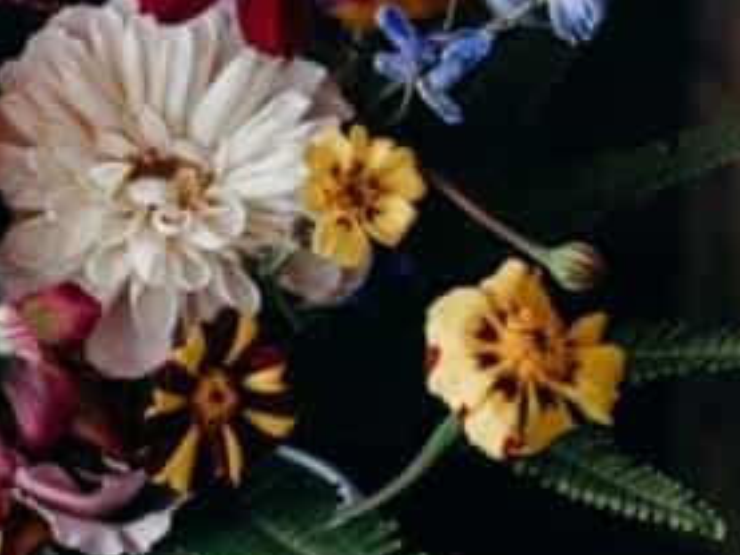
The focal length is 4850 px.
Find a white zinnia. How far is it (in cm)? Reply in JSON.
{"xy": [150, 169], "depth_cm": 99.5}
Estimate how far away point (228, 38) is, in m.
1.006
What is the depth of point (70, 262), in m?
0.997
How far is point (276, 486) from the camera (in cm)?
103.2
